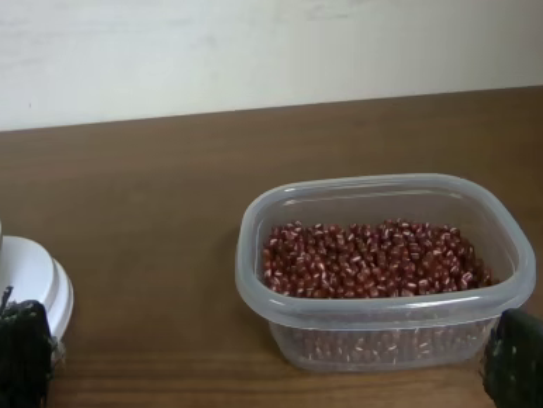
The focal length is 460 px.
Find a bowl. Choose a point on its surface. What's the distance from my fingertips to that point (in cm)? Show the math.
Where the fingertips would meet: pixel (275, 329), depth ~ 9.5 cm
Bowl: pixel (397, 332), depth ~ 23.6 cm
Ahead = object depth - fingertip depth = 23.6 - 9.5 = 14.1 cm
Right of the fingertips ~ 6.3 cm
Down from the fingertips ~ 5.4 cm
Total distance = sqrt(ahead**2 + right**2 + down**2) = sqrt(14.1**2 + 6.3**2 + 5.4**2) = 16.4 cm
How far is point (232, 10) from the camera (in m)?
0.56
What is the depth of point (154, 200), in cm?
45.5
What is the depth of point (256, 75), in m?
0.60
